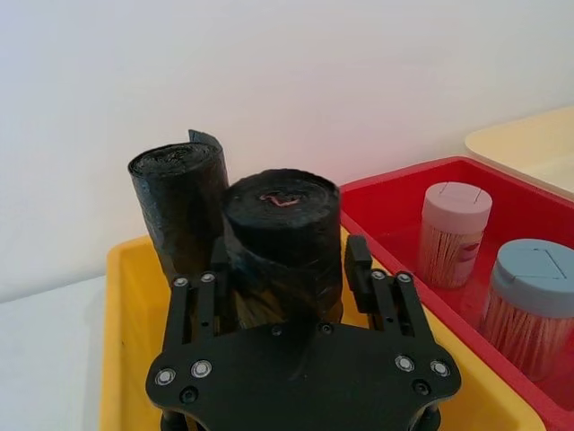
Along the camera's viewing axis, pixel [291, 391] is 0.099 m out.
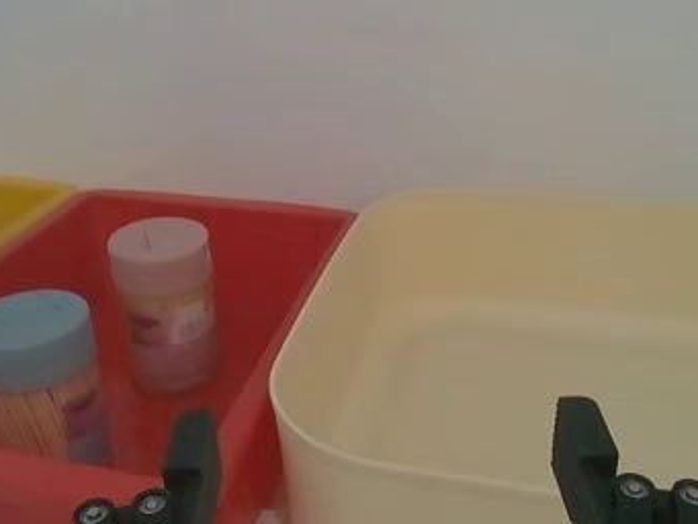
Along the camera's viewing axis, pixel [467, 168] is 0.512 m out.
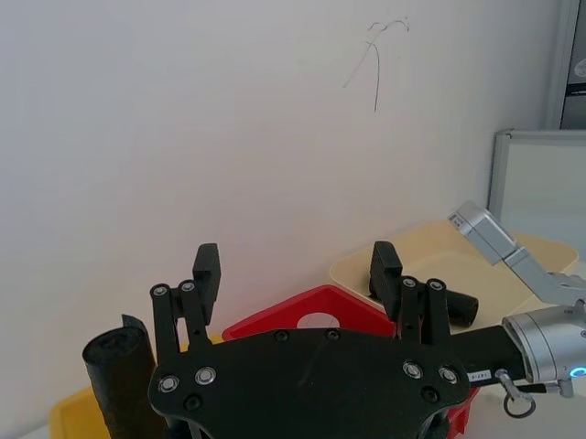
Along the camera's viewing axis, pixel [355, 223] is 0.672 m out.
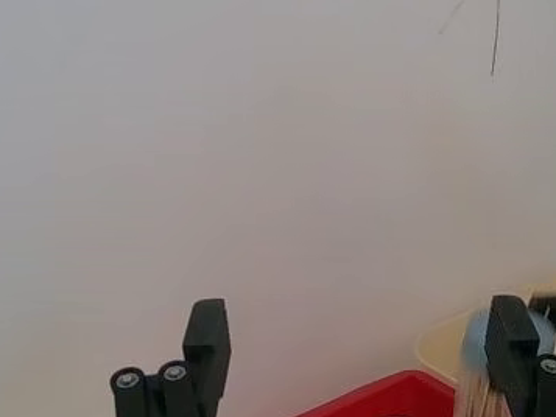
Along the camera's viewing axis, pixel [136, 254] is 0.462 m out.
